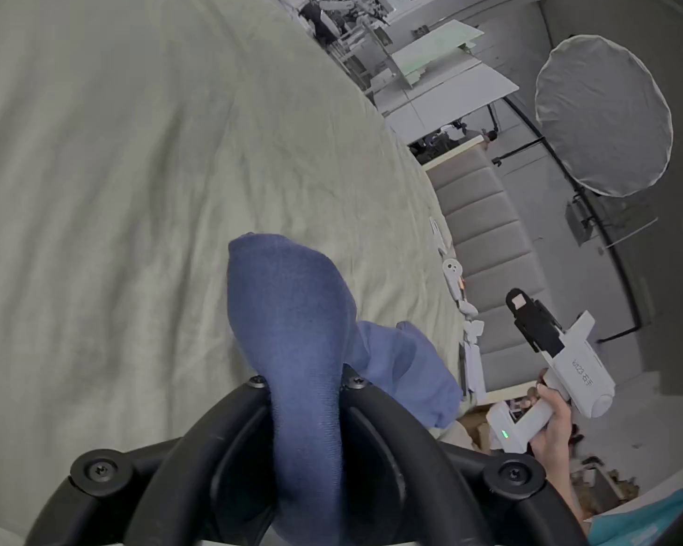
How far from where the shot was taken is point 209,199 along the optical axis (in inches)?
7.00

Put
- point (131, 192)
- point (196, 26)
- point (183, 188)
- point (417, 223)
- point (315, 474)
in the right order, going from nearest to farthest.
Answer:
point (315, 474) < point (131, 192) < point (183, 188) < point (196, 26) < point (417, 223)

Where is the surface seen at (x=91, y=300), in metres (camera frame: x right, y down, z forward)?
(-0.125, 0.017, 0.094)

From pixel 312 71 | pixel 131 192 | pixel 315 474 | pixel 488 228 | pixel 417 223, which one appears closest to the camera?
pixel 315 474

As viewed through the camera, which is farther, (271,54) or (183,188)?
(271,54)

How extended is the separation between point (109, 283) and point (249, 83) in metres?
0.293

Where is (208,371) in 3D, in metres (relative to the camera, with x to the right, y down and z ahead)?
(-0.080, 0.063, 0.144)

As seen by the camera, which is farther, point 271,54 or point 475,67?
point 475,67

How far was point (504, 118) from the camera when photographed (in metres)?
7.107

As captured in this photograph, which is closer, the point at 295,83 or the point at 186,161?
the point at 186,161

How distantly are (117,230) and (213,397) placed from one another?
4.56 inches

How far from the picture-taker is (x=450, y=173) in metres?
1.233

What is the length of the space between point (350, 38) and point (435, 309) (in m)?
5.083

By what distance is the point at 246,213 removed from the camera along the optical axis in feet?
0.682

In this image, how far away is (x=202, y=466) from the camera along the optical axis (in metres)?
0.048

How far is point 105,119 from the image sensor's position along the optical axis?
0.109m

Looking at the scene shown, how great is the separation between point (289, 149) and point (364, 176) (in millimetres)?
230

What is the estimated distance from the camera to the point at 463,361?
0.698 metres

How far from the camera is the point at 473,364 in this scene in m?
0.871

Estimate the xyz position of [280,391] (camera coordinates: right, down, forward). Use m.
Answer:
(-0.020, 0.041, 0.084)

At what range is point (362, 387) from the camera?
0.089 meters

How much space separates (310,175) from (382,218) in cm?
21.5

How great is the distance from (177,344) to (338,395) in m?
0.103
